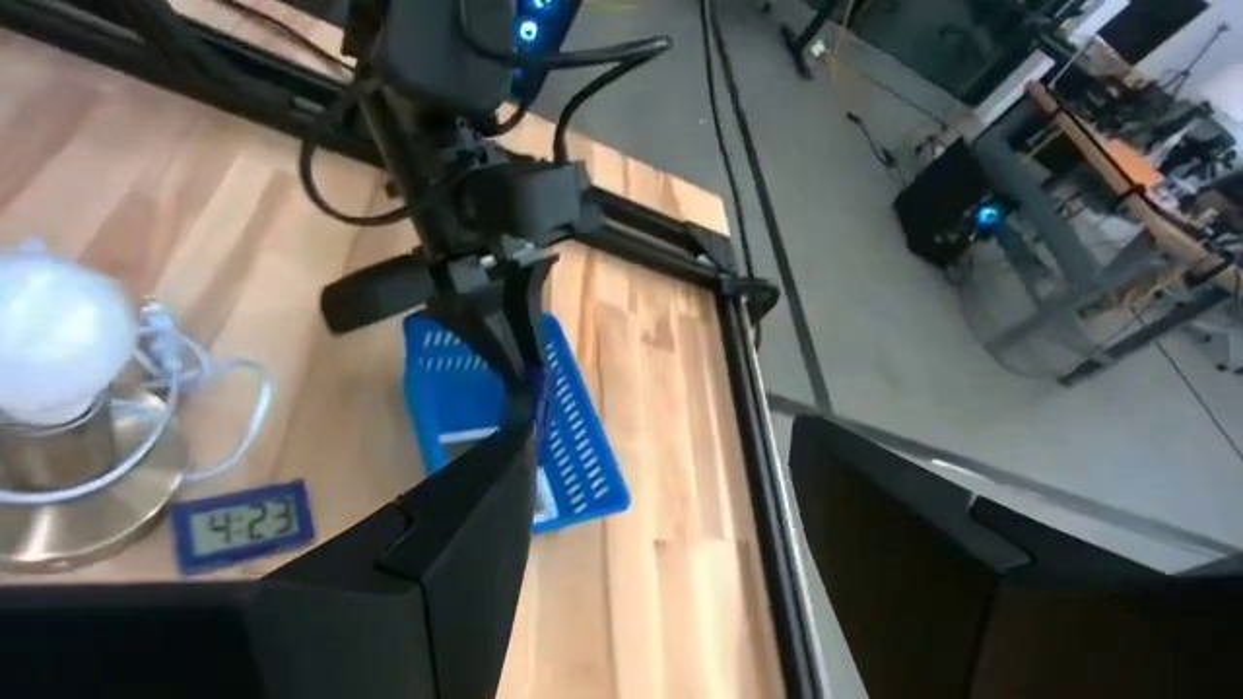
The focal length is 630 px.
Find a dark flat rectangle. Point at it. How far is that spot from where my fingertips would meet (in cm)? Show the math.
Where the fingertips would meet: pixel (682, 455), depth ≈ 10.9 cm
Dark flat rectangle: pixel (243, 523), depth ≈ 32.7 cm
Ahead = object depth - fingertip depth = 32.7 - 10.9 = 21.8 cm
Right of the fingertips ≈ -20.7 cm
Down from the fingertips ≈ 7.3 cm
Total distance = √(ahead² + right² + down²) = √(21.8² + (-20.7)² + 7.3²) = 30.9 cm
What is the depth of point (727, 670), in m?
0.426
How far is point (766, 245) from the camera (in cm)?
257.4
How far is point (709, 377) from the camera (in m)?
0.595
